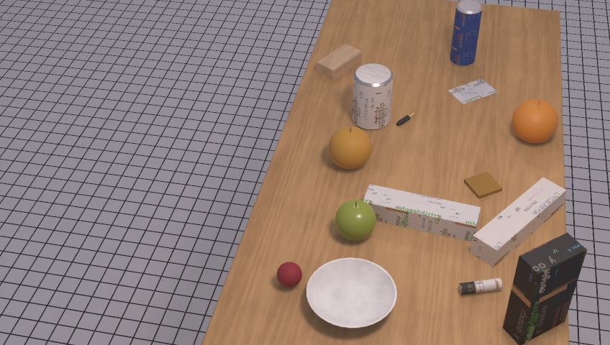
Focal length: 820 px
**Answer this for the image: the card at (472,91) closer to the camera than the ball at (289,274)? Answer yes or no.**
No

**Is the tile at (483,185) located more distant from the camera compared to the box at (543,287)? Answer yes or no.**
Yes

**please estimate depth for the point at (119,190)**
8.8 feet

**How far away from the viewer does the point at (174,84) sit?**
10.3 feet

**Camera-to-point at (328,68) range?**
5.6 feet

